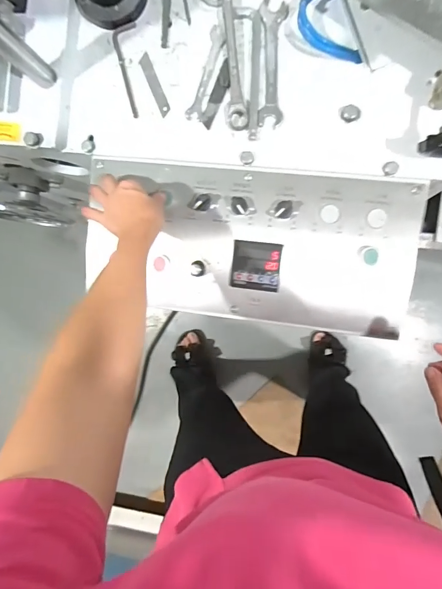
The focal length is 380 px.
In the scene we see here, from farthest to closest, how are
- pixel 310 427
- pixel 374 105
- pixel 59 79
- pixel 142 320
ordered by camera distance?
pixel 310 427
pixel 59 79
pixel 374 105
pixel 142 320

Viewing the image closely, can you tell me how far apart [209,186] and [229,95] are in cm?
13.2

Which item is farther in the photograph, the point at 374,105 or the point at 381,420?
the point at 381,420

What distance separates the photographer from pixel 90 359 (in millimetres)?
304

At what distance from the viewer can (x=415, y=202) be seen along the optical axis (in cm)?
52.7

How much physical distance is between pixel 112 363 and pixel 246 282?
0.967 ft

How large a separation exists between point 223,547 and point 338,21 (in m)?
0.63

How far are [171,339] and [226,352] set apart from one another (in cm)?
19.3

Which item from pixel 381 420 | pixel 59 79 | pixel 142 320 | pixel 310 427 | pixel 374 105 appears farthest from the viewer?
pixel 381 420

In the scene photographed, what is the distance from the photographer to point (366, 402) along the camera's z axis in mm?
1173

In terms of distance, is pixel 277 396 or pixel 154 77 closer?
pixel 154 77

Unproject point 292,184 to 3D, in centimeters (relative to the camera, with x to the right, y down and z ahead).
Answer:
(10.4, -15.8, 54.8)

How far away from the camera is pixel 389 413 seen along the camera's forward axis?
1141mm

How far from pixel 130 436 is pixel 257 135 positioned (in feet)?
3.47

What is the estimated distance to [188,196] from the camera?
57.6 cm

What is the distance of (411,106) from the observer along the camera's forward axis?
521 millimetres

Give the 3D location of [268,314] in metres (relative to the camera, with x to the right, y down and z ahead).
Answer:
(0.072, 0.030, 0.583)

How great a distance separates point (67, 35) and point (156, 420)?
1076 mm

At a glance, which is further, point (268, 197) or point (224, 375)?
point (224, 375)

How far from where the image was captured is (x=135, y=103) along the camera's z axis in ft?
1.90

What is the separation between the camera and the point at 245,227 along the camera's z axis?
22.40 inches

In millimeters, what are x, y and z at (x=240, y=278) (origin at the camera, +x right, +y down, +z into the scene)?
(29, -25, 575)

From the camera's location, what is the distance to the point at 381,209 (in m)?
0.53
